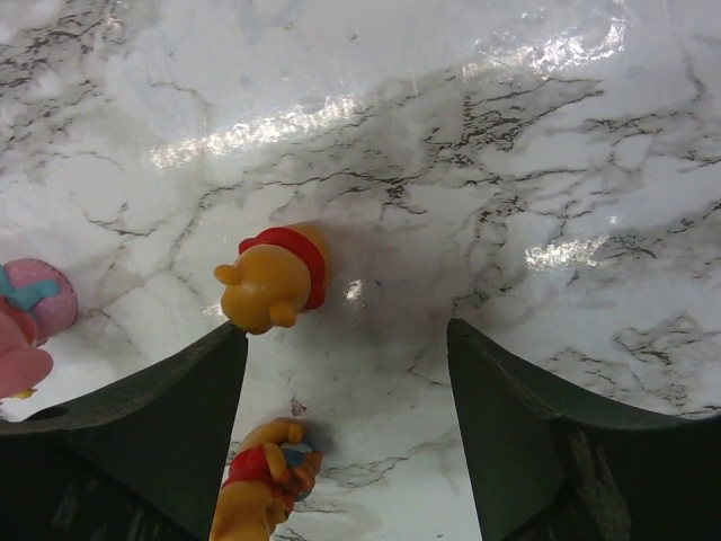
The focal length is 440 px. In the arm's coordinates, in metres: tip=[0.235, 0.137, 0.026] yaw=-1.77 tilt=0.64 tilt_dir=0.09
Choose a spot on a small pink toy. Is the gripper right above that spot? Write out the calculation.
Small pink toy: at (38, 299)
Where the gripper would land: (355, 316)
Gap right in the image ≈ -0.124 m
Gap up in the image ≈ 0.006 m
Image right, in the arm's axes = (cos(yaw), sin(yaw)) = (cos(-1.77), sin(-1.77)) = (-0.198, -0.980)
Image up, in the arm's axes = (-sin(yaw), cos(yaw)) = (0.980, -0.198)
Move = gap right * image right + gap up * image up = -0.124 * (-0.198, -0.980) + 0.006 * (0.980, -0.198) = (0.030, 0.120) m
Target = tip + move = (0.235, 0.137) + (0.030, 0.120) = (0.265, 0.257) m
Length of the move = sqrt(0.030^2 + 0.120^2) = 0.124 m
Lined up (within 0.02 m)? 0.124 >= 0.02, so no
